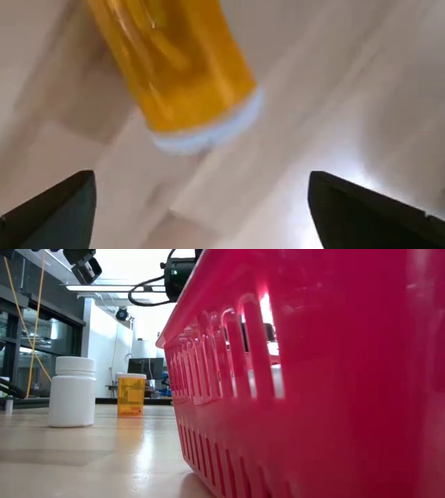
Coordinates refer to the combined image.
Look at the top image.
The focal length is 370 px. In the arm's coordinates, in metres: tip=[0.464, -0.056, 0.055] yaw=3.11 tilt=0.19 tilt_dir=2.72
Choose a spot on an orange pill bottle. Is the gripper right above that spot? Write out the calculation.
Orange pill bottle: pixel (166, 33)
Spot straight below the gripper: (174, 109)
Error right in the picture ≈ -0.007 m
Error up in the picture ≈ 0.038 m
Picture right, in the arm's axes = (cos(yaw), sin(yaw)) = (cos(3.11), sin(3.11)) = (-1.000, 0.032)
Picture up, in the arm's axes = (-sin(yaw), cos(yaw)) = (-0.032, -1.000)
Move = error right · picture right + error up · picture up = -0.007 · (-1.000, 0.032) + 0.038 · (-0.032, -1.000) = (0.006, -0.038) m
New position = tip + move = (0.464, -0.056) + (0.006, -0.038) = (0.470, -0.094) m
Length of the move = √(0.006² + (-0.038)²) = 0.038 m
Lined up (within 0.02 m)? 0.038 ≥ 0.02, so no
